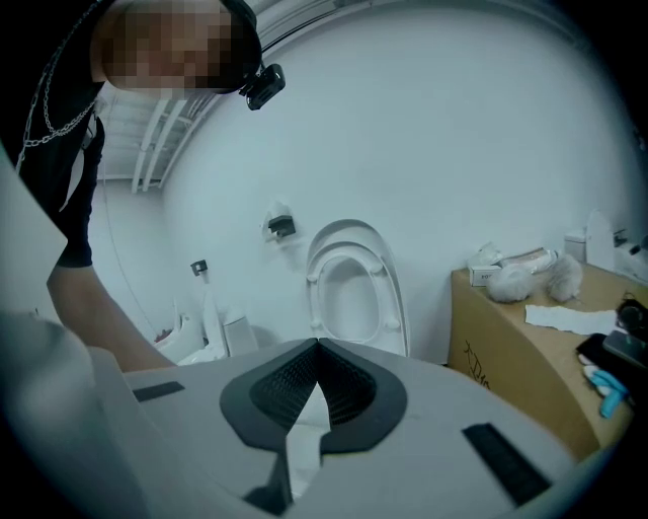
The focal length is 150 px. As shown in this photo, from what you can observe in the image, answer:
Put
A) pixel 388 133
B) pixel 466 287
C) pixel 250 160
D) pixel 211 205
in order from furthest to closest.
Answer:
pixel 211 205, pixel 250 160, pixel 388 133, pixel 466 287

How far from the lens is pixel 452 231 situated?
524 millimetres

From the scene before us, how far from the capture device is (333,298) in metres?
0.578

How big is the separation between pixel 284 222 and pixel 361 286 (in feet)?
1.607

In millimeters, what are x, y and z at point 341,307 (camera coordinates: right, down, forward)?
(69, 180, 570)

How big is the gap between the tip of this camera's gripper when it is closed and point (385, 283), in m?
0.387

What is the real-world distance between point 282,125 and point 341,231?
2.450ft

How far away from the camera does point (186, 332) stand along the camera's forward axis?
43.75 inches

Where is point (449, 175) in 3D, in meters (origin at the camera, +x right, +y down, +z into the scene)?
(0.516, -0.348, 0.481)

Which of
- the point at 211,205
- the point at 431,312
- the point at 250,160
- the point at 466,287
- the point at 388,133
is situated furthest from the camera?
the point at 211,205

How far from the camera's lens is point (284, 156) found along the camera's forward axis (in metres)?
0.739

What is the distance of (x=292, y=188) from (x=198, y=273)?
1210 millimetres

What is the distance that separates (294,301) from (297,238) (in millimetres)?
376

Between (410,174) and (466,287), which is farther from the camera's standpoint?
(410,174)

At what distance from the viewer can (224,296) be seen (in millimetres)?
1198

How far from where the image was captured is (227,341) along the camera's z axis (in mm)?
733

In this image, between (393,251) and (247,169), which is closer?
(393,251)

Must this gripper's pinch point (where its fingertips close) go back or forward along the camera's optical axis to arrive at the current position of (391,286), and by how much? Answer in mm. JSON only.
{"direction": "forward", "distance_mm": 330}

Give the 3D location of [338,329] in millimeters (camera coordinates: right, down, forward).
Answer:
(59, 270, 566)

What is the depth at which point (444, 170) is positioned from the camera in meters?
0.483

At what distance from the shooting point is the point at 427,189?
530 millimetres

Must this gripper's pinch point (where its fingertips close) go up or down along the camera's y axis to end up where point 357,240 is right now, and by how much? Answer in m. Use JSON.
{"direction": "up", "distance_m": 0.115}

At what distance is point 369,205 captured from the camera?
637mm

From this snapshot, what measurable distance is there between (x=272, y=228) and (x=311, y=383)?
2.442 ft

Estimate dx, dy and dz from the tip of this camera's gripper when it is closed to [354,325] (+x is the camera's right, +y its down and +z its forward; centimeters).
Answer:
(12.5, 19.4, 44.2)

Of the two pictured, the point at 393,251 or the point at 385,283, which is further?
the point at 393,251

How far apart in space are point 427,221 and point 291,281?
0.754m
